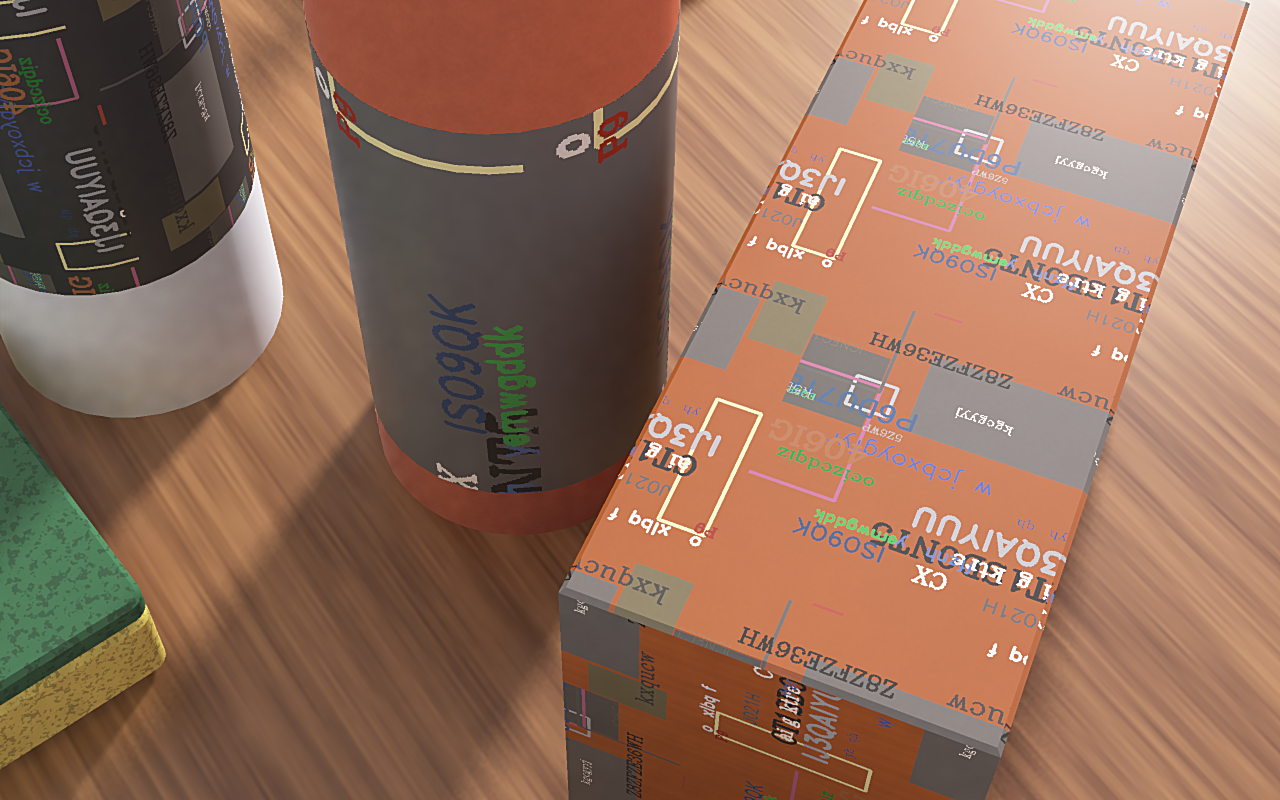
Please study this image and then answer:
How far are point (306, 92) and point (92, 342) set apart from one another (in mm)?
103

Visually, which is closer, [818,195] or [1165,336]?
[818,195]

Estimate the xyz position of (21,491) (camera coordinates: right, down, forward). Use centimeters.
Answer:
(-11.5, 1.7, 34.5)

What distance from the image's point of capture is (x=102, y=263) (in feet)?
1.14

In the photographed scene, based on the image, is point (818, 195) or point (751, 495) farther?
point (818, 195)

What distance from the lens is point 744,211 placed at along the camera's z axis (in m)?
0.42

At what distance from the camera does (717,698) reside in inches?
10.16

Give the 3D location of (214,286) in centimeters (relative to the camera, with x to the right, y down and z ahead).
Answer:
(-8.5, -2.3, 36.9)

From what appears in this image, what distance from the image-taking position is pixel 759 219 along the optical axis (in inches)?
11.52

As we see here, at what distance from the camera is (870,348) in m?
0.28

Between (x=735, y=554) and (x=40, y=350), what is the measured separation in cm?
18.0

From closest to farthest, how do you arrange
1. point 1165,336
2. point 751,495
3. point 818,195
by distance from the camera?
point 751,495
point 818,195
point 1165,336

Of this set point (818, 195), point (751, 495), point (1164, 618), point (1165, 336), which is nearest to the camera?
point (751, 495)

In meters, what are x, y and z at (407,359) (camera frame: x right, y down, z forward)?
(-0.042, -0.007, 0.334)

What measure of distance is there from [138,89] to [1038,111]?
15.4 centimetres

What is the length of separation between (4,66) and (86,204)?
0.04 metres

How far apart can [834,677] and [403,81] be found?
4.22 inches

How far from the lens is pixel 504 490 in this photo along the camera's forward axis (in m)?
0.36

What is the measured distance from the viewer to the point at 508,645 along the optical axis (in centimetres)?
35.6

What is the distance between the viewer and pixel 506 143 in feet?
0.92

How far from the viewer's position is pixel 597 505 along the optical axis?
14.58 inches

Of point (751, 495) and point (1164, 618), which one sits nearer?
point (751, 495)

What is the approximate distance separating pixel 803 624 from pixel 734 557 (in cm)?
1.4
